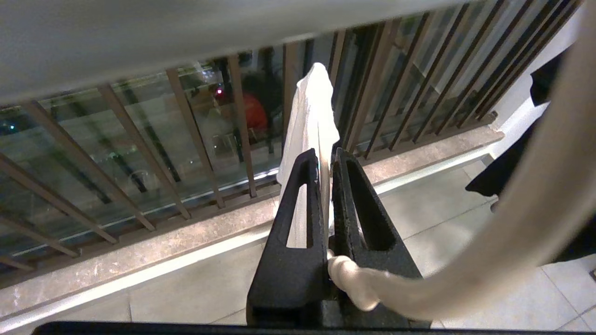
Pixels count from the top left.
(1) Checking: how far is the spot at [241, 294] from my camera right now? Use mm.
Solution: Roughly 1264 millimeters.
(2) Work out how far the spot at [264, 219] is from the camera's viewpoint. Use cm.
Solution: Estimated at 126.4 centimeters.
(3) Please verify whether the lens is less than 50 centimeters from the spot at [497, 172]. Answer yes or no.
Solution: No.
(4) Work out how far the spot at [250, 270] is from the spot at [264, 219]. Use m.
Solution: approx 0.235 meters
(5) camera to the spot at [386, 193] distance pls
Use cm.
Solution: It's roughly 148.9 centimeters from the lens.
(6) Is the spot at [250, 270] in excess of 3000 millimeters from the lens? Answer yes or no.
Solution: No.
